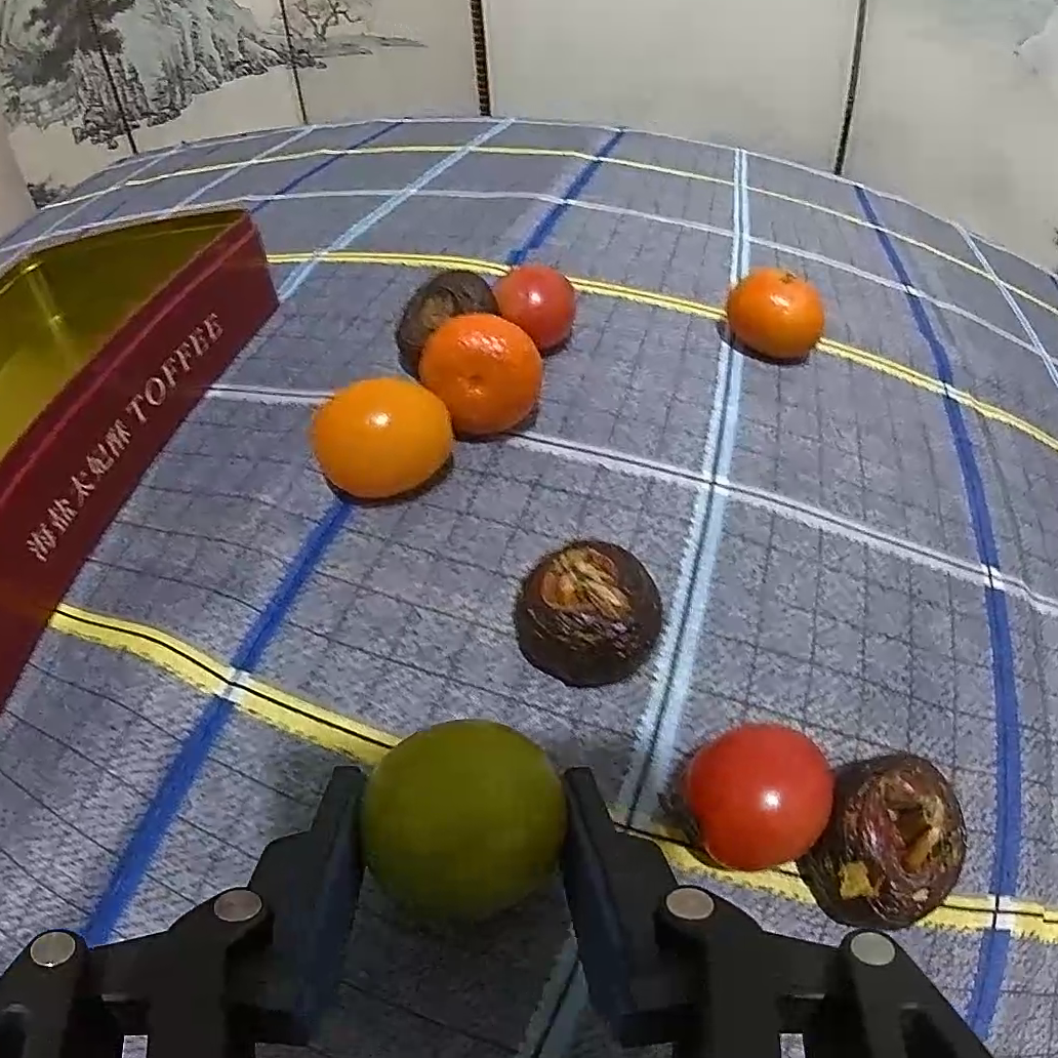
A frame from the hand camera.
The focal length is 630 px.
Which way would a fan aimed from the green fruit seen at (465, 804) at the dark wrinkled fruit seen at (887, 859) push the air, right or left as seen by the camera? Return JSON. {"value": "right"}
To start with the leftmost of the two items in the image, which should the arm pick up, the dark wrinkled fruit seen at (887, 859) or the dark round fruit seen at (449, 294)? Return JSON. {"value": "the dark round fruit"}
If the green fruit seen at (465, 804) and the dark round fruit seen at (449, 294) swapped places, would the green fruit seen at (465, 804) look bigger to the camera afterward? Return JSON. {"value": "no"}
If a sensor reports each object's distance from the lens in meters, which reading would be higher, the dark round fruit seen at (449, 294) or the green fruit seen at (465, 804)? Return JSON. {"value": "the dark round fruit"}
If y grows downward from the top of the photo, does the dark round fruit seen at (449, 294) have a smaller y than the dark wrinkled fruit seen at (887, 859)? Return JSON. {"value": "yes"}
